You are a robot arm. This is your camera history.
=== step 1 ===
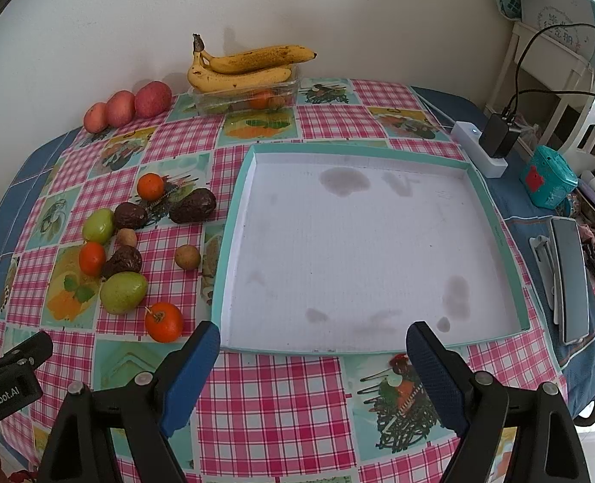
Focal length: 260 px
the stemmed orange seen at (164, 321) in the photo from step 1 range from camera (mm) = 188
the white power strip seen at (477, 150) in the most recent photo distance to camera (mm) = 326
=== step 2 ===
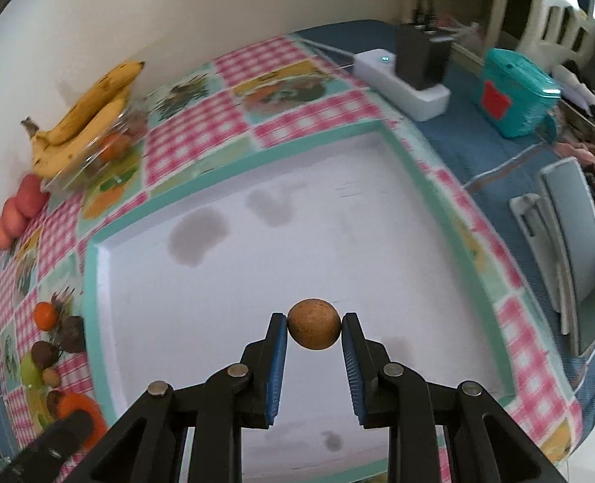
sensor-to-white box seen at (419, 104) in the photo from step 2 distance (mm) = 212
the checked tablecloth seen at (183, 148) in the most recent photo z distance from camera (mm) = 250
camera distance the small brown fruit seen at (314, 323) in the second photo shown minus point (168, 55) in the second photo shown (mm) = -197
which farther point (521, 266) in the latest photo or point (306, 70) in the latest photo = point (306, 70) in the latest photo
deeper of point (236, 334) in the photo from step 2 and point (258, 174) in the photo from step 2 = point (258, 174) in the photo from step 2
